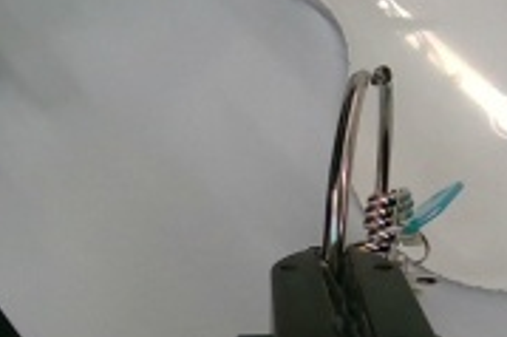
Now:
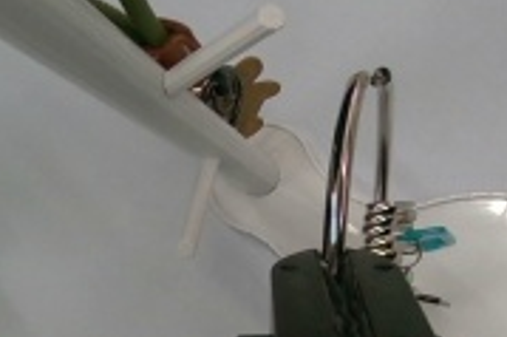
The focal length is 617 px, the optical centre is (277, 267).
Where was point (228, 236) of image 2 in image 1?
[282, 4]
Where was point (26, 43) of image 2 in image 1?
out of view
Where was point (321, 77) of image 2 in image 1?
out of view
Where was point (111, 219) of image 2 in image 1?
out of view
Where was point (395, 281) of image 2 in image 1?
on the gripper
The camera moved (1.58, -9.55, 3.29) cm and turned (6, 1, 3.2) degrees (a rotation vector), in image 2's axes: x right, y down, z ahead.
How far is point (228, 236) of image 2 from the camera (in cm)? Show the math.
Match in image 1: (282, 4)
Lens distortion: small
Corrected for the turn = (282, 4) rotated by (-6, -1, -3.2) degrees = (259, 78)
Shift in y = 78 - 236 = -158 px
Pixels from centre = 78 - 267 = -189 px
Depth = (focal length × move down - pixels from centre × move ahead) / shift = (617 × (-9.55) - (-189) × 3.29) / (-158) = (-5892.35 - (-621.81)) / (-158) = -5270.54 / (-158) = 33.4 cm
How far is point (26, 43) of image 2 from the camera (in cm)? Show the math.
Match in image 1: out of view, so can't triangulate
Depth by eye ≈ 14.5 cm
